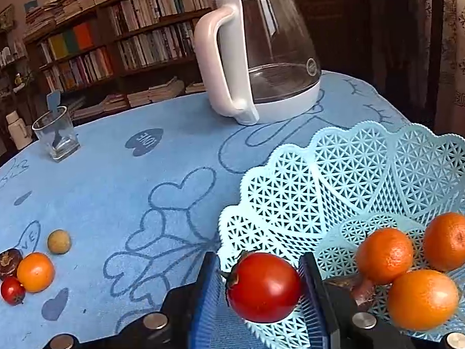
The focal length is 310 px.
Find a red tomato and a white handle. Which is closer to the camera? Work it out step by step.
Red tomato: pixel (264, 287), depth ≈ 11.0 cm
White handle: pixel (215, 65), depth ≈ 33.1 cm
Compare the depths: 11.0 < 33.1
Closer: red tomato
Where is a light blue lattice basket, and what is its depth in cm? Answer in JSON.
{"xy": [363, 166], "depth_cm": 26.3}
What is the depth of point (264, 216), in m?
0.233
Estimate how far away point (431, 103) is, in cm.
101.8
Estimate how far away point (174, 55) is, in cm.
183.7
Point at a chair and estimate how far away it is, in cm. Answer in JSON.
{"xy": [403, 43], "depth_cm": 103.6}
